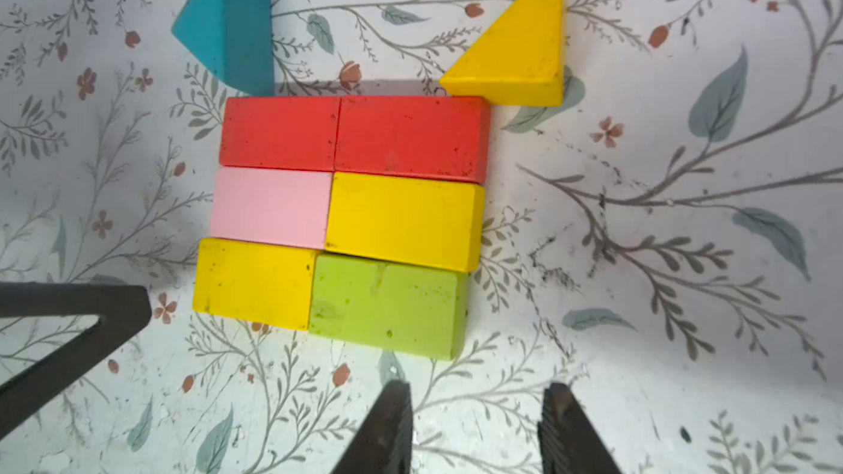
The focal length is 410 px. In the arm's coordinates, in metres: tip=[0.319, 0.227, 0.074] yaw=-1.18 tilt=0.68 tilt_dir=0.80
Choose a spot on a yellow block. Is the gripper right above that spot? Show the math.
Yellow block: pixel (347, 225)
Going straight down, the gripper lands at: (526, 350)
Error right in the image ≈ -0.068 m
Error up in the image ≈ 0.042 m
Image right, in the arm's axes = (cos(yaw), sin(yaw)) = (cos(-1.18), sin(-1.18)) = (0.381, -0.925)
Image up, in the arm's axes = (-sin(yaw), cos(yaw)) = (0.925, 0.381)
Move = error right × image right + error up × image up = -0.068 × (0.381, -0.925) + 0.042 × (0.925, 0.381) = (0.013, 0.079) m
Goal = tip + move = (0.319, 0.227) + (0.013, 0.079) = (0.332, 0.306) m
Distance to move = √(0.013² + 0.079²) = 0.080 m
Lined up (within 0.02 m)? 0.080 ≥ 0.02, so no
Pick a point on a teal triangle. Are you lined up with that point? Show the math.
Teal triangle: pixel (227, 24)
Going straight down, the gripper lands at: (526, 350)
Error right in the image ≈ -0.122 m
Error up in the image ≈ 0.122 m
Image right, in the arm's axes = (cos(yaw), sin(yaw)) = (cos(-1.18), sin(-1.18)) = (0.381, -0.925)
Image up, in the arm's axes = (-sin(yaw), cos(yaw)) = (0.925, 0.381)
Move = error right × image right + error up × image up = -0.122 × (0.381, -0.925) + 0.122 × (0.925, 0.381) = (0.066, 0.159) m
Goal = tip + move = (0.319, 0.227) + (0.066, 0.159) = (0.385, 0.386) m
Distance to move = √(0.066² + 0.159²) = 0.172 m
Lined up (within 0.02 m)? 0.172 ≥ 0.02, so no
